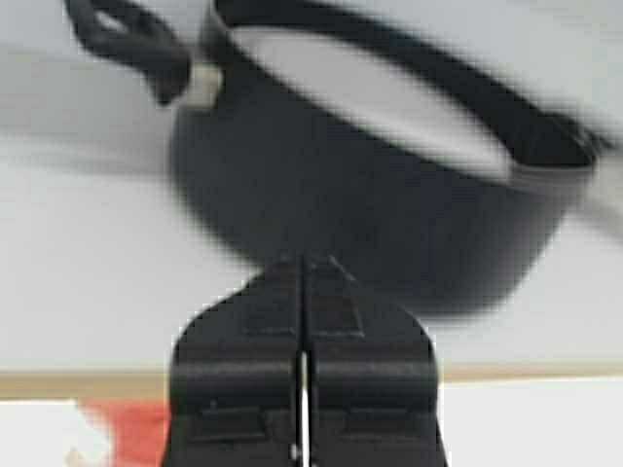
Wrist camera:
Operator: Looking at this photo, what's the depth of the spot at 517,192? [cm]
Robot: 33.0 centimetres
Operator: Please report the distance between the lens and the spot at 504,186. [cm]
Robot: 32.5 centimetres
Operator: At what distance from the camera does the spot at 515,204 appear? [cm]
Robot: 33.6 centimetres
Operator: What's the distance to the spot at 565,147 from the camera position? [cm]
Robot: 51.1 centimetres
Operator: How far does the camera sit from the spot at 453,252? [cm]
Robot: 34.3 centimetres
